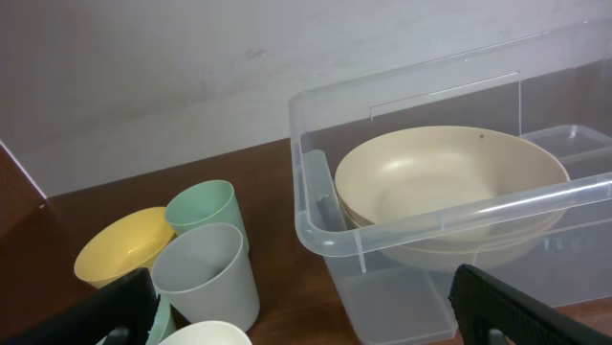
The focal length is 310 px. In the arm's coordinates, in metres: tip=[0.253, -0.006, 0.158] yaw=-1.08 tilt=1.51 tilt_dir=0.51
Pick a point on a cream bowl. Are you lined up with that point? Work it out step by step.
Cream bowl: pixel (449, 182)
Spot straight below the gripper: below the image
Gap right in the image ≈ 0.133 m
Gap up in the image ≈ 0.235 m
Image right, in the arm's axes = (cos(yaw), sin(yaw)) = (cos(-1.08), sin(-1.08)) = (0.471, -0.882)
Image up, in the arm's axes = (-sin(yaw), cos(yaw)) = (0.882, 0.471)
Move = gap right · image right + gap up · image up = 0.133 · (0.471, -0.882) + 0.235 · (0.882, 0.471) = (0.270, -0.007) m
Target = tip + move = (0.253, -0.006) + (0.270, -0.007) = (0.523, -0.013) m
Distance to move = √(0.270² + (-0.007)²) = 0.270 m
Lined up (within 0.02 m)? 0.270 ≥ 0.02, so no
